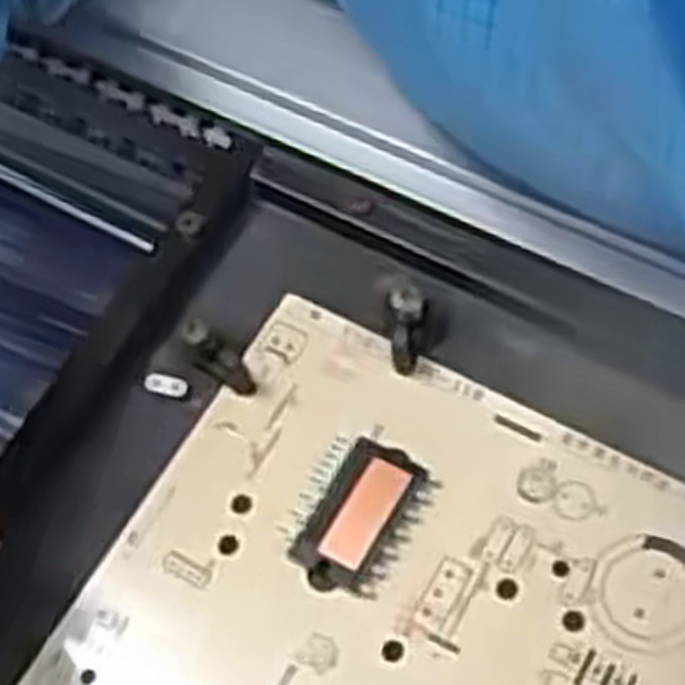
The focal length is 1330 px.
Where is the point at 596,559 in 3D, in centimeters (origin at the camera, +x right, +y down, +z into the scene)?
(5.7, 4.9, 29.5)

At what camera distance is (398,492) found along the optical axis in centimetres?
30.2

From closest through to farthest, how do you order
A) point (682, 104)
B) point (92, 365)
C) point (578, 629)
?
point (682, 104) → point (578, 629) → point (92, 365)

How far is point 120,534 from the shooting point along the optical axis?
31.1cm

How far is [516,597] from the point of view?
0.293 metres

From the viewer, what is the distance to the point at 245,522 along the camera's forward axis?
0.309 metres

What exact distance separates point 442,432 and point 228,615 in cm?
6.5

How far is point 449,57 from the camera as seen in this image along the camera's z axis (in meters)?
0.279

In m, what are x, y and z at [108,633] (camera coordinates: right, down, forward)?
(-0.053, 0.066, 0.301)

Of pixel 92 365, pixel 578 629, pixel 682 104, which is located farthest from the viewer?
pixel 92 365

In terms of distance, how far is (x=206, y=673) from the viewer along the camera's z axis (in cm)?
29.3

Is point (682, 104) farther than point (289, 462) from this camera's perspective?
No

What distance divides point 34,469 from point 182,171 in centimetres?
12.2

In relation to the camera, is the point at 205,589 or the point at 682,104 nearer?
the point at 682,104

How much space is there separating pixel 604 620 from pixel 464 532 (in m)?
0.037

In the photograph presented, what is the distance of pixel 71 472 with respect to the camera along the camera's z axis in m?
0.318

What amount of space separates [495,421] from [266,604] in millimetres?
68

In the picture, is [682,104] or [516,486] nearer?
[682,104]

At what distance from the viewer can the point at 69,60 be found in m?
0.387

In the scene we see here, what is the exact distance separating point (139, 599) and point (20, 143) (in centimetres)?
18.7

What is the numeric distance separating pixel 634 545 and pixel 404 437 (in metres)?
0.059

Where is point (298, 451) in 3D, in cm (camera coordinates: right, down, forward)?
(-1.0, 2.6, 31.6)

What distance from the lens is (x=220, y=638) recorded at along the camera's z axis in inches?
11.70
